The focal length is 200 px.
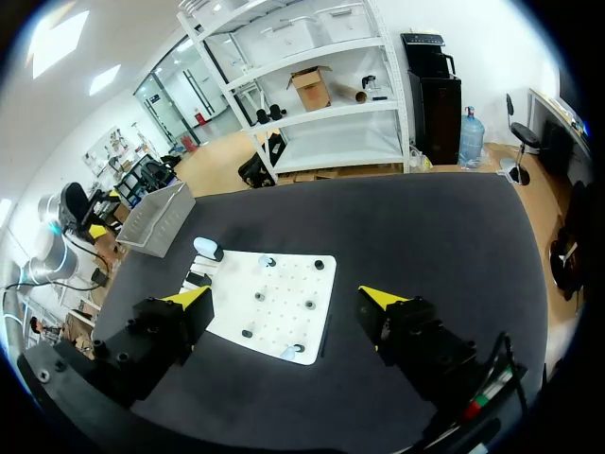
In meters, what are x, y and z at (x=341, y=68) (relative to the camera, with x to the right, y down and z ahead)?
(0.395, -1.186, 1.188)

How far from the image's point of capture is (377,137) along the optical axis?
146.0 cm

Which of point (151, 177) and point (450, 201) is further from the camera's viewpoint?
point (151, 177)

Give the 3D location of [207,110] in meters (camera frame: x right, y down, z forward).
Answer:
(-1.609, -2.134, 3.192)

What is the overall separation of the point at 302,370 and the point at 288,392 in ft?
0.127

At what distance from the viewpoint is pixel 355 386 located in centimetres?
16.4

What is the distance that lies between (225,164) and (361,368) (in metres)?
2.833

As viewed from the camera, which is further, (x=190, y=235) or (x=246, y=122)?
(x=246, y=122)

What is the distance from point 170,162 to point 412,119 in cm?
413.7

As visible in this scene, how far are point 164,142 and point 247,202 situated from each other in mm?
4385

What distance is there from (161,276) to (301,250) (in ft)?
1.204

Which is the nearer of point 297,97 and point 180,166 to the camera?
point 297,97

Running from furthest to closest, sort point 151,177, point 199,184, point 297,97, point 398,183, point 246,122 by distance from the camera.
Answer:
point 199,184 > point 151,177 > point 297,97 > point 246,122 > point 398,183

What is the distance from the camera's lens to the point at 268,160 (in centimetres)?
167.6

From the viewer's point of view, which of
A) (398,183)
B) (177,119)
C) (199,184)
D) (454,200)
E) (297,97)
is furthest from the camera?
(177,119)

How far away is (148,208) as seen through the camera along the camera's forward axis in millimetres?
674

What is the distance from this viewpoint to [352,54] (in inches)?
42.25

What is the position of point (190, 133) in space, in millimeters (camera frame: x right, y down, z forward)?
(-2226, -1928, 3734)

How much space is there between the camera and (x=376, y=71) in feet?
3.687

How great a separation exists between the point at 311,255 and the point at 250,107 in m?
3.393

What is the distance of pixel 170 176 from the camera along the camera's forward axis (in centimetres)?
229.6

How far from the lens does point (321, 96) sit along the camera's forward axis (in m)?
1.117

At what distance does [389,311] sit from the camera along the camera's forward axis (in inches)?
2.79
